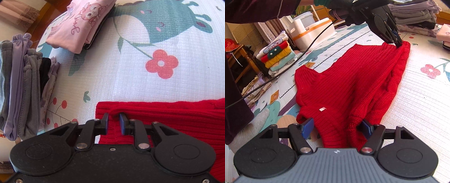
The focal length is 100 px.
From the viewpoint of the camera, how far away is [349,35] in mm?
630

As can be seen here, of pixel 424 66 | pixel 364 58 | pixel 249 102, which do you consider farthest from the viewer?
pixel 249 102

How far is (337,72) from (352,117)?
0.604 feet

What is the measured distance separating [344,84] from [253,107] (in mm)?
603

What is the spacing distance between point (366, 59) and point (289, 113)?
281 millimetres

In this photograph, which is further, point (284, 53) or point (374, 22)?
point (284, 53)

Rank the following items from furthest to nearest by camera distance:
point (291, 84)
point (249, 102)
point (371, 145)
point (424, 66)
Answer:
1. point (249, 102)
2. point (291, 84)
3. point (424, 66)
4. point (371, 145)

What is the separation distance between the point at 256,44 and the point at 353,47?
1.147 m

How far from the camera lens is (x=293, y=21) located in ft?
2.623

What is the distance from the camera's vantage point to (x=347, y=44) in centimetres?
49.6

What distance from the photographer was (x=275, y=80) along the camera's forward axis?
605 millimetres

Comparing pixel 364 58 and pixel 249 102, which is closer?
pixel 364 58

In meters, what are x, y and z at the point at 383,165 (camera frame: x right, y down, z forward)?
(0.024, 0.036, 0.041)

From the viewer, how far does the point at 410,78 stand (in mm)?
189

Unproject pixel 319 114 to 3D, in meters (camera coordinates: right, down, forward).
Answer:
(-0.033, 0.036, 0.196)

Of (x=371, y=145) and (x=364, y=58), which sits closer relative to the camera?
(x=371, y=145)

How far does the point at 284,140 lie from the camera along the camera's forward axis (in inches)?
8.56

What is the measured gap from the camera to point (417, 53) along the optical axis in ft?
0.764

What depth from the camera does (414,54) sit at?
0.236m

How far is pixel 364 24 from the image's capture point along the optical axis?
0.774 m

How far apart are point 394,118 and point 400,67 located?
0.397 ft

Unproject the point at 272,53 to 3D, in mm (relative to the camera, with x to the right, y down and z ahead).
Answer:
(-377, -244, 502)

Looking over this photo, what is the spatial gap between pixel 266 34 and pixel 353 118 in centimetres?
94.5
